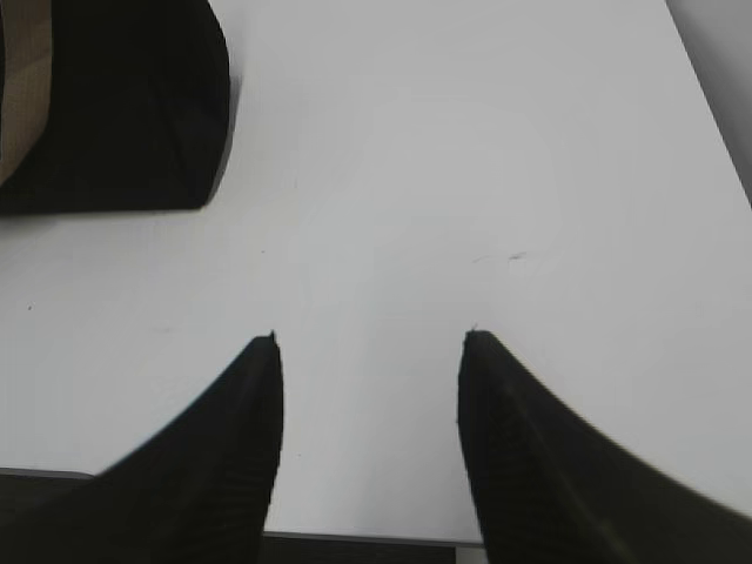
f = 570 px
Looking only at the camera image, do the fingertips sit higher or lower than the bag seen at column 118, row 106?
Lower.
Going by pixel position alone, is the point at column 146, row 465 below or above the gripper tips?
Below.
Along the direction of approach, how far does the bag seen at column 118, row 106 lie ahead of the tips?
Roughly 24.4 centimeters.
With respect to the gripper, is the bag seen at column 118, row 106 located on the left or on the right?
Left.
